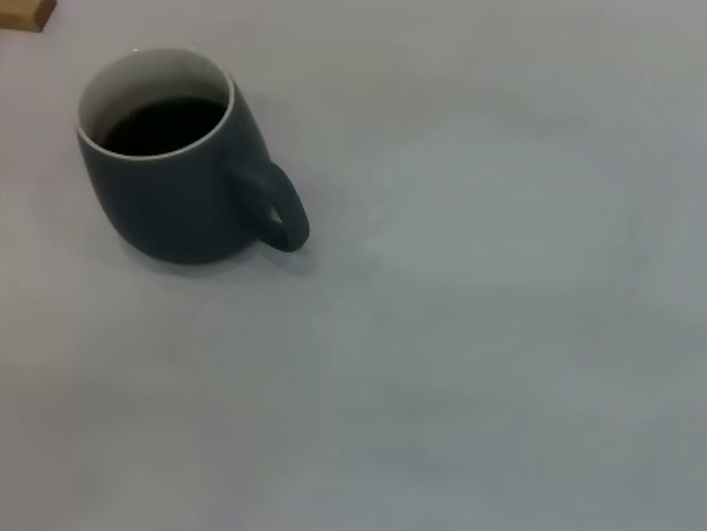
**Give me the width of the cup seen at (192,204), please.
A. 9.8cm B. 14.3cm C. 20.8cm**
A

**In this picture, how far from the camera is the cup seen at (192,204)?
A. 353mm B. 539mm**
B

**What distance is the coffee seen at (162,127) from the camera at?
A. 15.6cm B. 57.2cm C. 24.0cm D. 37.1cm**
B

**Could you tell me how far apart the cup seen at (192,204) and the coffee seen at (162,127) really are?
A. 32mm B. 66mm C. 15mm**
B

